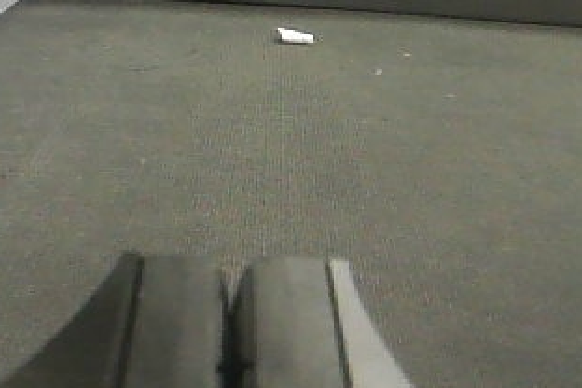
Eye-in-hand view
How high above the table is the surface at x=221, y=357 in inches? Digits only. 6.4
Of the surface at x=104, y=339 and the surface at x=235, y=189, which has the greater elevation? surface at x=104, y=339
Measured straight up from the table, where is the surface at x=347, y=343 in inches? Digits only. 6.4
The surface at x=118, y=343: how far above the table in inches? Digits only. 6.4
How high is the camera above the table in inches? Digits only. 8.5
